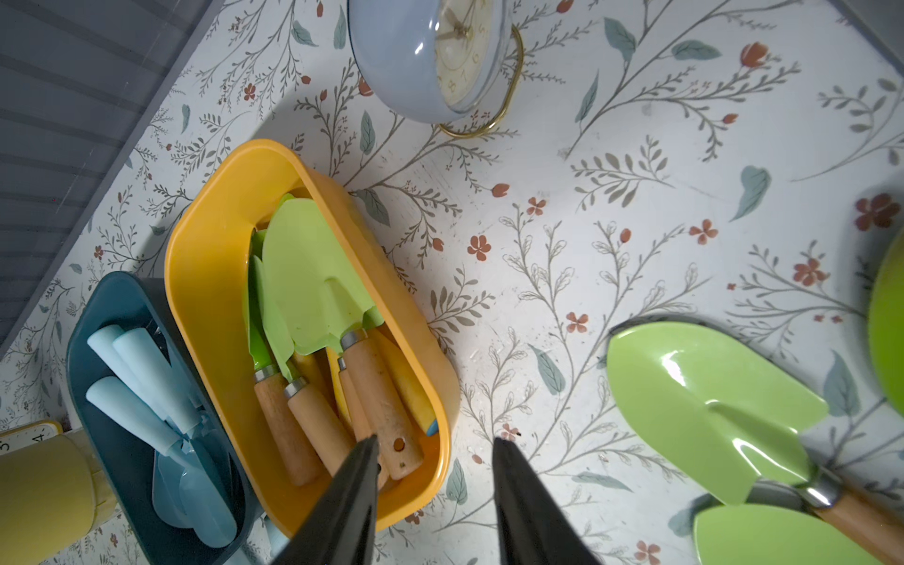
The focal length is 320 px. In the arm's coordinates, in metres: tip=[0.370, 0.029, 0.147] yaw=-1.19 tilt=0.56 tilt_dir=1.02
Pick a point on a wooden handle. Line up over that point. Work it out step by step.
Wooden handle: at (400, 448)
Spot straight below the gripper: (509, 350)
Gap right in the image ≈ -0.055 m
Gap up in the image ≈ -0.047 m
Image right, in the arm's axes = (cos(yaw), sin(yaw)) = (cos(-1.19), sin(-1.19)) = (0.372, -0.928)
Image up, in the arm's axes = (-sin(yaw), cos(yaw)) = (0.928, 0.372)
Move = gap right × image right + gap up × image up = -0.055 × (0.372, -0.928) + (-0.047) × (0.928, 0.372) = (-0.064, 0.034) m
New position = tip + move = (0.370, 0.029) + (-0.064, 0.034) = (0.306, 0.063) m
Length of the move = √((-0.064)² + 0.034²) = 0.072 m
Lined up before the move (within 0.02 m)? 0.072 ≥ 0.02, so no
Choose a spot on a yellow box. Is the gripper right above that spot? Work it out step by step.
Yellow box: at (262, 171)
Spot straight below the gripper: (509, 350)
Gap right in the image ≈ -0.174 m
Gap up in the image ≈ 0.120 m
Image right, in the arm's axes = (cos(yaw), sin(yaw)) = (cos(-1.19), sin(-1.19)) = (0.372, -0.928)
Image up, in the arm's axes = (-sin(yaw), cos(yaw)) = (0.928, 0.372)
Move = gap right × image right + gap up × image up = -0.174 × (0.372, -0.928) + 0.120 × (0.928, 0.372) = (0.047, 0.206) m
New position = tip + move = (0.370, 0.029) + (0.047, 0.206) = (0.417, 0.235) m
Length of the move = √(0.047² + 0.206²) = 0.211 m
Lined up (within 0.02 m)? 0.211 ≥ 0.02, so no
